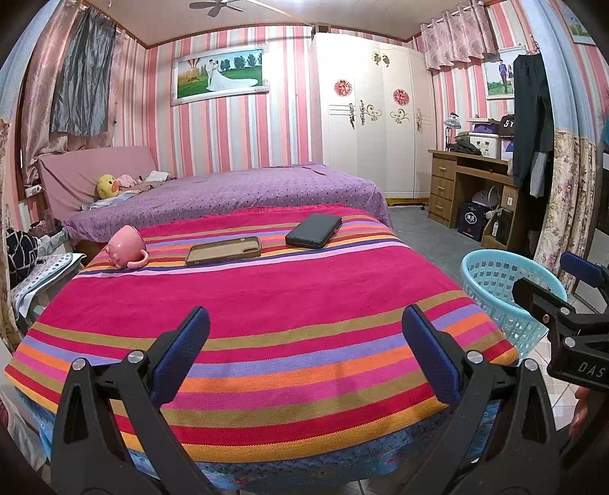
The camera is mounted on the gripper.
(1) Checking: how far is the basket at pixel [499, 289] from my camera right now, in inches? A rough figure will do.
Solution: I'd say 16 inches.
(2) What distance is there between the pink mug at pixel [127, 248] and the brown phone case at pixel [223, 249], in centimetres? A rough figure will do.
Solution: 21 centimetres
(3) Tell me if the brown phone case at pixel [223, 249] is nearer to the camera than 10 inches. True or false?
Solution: False
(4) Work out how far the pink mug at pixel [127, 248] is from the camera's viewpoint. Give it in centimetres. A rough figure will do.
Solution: Its depth is about 37 centimetres.
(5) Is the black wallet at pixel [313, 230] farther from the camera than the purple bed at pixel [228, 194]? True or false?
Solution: False
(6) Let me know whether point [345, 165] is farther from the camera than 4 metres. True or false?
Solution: False
